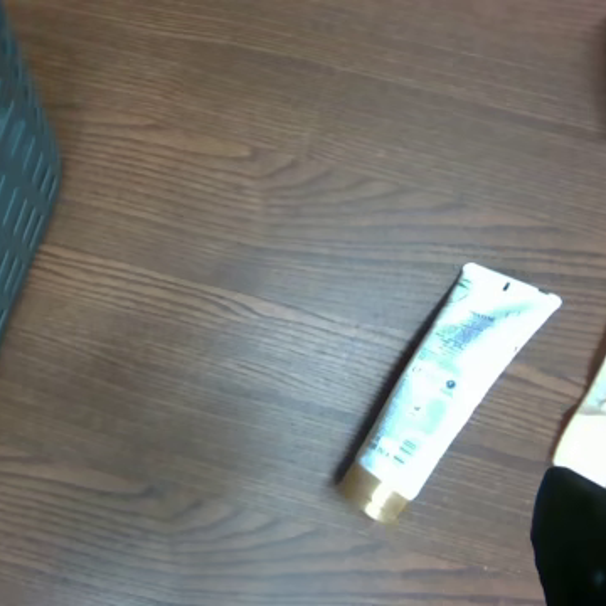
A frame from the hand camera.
A ruler laid along the tube would read about 21 centimetres.
The estimated width of the tube is 6 centimetres.
The tube sits 41 centimetres from the camera.
